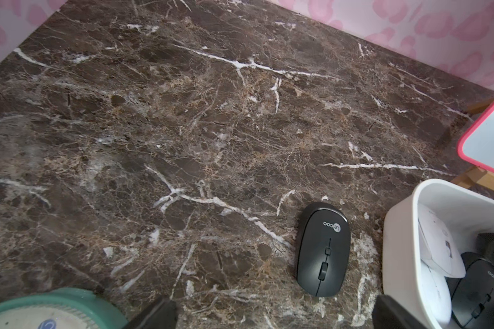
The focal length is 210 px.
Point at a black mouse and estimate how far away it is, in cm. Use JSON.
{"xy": [322, 249], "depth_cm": 21.9}
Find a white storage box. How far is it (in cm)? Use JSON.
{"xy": [400, 260], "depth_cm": 21.8}
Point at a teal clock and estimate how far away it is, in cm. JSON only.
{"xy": [37, 328], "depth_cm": 14.5}
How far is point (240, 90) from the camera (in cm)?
31.6
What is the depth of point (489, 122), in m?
0.252
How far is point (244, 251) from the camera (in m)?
0.227
